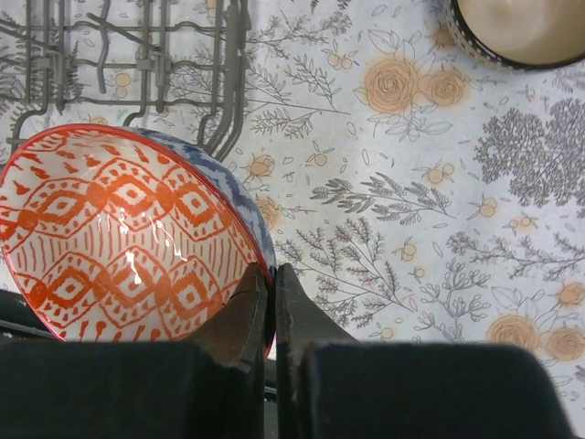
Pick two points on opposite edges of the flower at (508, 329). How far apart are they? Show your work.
Real size: about 3.8 cm
Edges: (491, 325), (538, 336)
Size in the image = sqrt((538 - 491)^2 + (336 - 325)^2) = 48 px
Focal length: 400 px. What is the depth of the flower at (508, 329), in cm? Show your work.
Distance from the camera = focal length * real size / size in the image = 400 * 3.8 / 48 = 31.7 cm
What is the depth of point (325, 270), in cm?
31.8
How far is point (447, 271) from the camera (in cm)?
31.0
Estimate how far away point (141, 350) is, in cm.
3.3
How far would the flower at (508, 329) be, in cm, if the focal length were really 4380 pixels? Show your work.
Distance from the camera = focal length * real size / size in the image = 4380 * 3.8 / 48 = 346.8 cm
